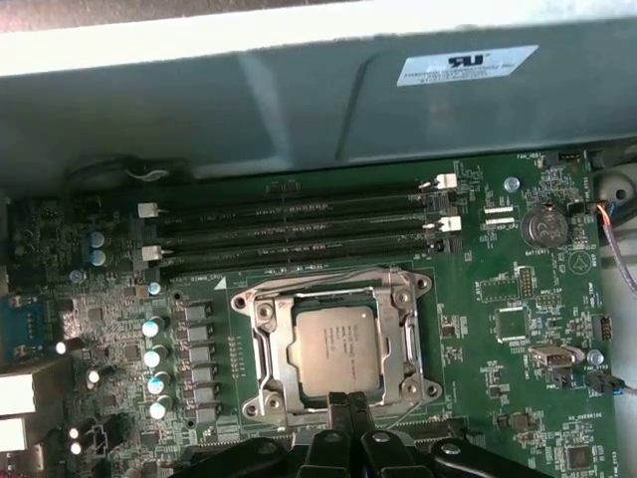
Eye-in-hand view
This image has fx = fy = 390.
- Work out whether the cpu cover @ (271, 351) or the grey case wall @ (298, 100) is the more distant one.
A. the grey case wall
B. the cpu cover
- B. the cpu cover
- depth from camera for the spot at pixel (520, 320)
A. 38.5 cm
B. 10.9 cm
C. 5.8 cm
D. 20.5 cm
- D. 20.5 cm
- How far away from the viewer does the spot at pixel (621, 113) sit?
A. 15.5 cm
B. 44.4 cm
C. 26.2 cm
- A. 15.5 cm
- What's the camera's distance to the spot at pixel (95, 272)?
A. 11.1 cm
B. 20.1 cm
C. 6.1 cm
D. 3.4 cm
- B. 20.1 cm
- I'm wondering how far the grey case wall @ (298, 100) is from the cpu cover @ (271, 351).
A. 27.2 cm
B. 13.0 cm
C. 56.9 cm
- B. 13.0 cm
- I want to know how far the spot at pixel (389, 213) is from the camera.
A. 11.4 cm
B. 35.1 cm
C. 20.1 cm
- C. 20.1 cm
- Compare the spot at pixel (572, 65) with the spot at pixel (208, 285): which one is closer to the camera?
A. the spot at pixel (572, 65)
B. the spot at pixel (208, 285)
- A. the spot at pixel (572, 65)
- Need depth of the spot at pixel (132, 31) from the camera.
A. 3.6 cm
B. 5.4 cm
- B. 5.4 cm
